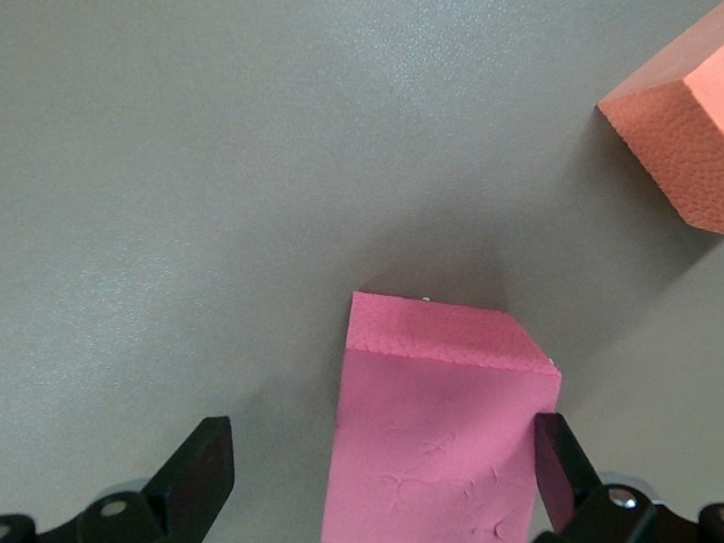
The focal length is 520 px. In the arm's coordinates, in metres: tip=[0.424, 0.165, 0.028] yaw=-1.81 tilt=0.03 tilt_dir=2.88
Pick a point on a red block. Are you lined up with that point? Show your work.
Red block: pixel (440, 449)
Where the gripper would land: (383, 424)
Error right in the picture: about 0.017 m
Error up in the picture: about 0.005 m, ignoring height (the point only appears below the landing spot because of the viewpoint)
Picture right, in the arm's axes = (cos(yaw), sin(yaw)) = (cos(-1.81), sin(-1.81)) = (-0.237, -0.972)
Picture up, in the arm's axes = (-sin(yaw), cos(yaw)) = (0.972, -0.237)
Move = error right * picture right + error up * picture up = 0.017 * (-0.237, -0.972) + 0.005 * (0.972, -0.237) = (0.001, -0.018) m
Target = tip + move = (0.424, 0.165) + (0.001, -0.018) = (0.425, 0.147) m
Length of the move = sqrt(0.001^2 + (-0.018)^2) = 0.018 m
Lined up (within 0.02 m)? 0.018 < 0.02, so yes
